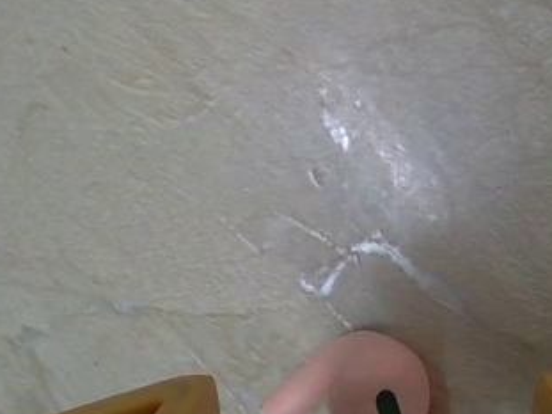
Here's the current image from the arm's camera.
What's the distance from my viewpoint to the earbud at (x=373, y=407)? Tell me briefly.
10.0 cm, roughly.

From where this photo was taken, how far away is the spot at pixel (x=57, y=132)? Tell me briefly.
Somewhere near 15.0 cm.

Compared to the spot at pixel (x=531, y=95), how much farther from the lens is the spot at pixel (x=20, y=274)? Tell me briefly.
Close to 7.4 cm.

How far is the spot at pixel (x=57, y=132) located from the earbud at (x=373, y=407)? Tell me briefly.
Estimated: 8.9 cm.

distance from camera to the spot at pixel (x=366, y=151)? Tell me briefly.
About 10.8 cm from the camera.

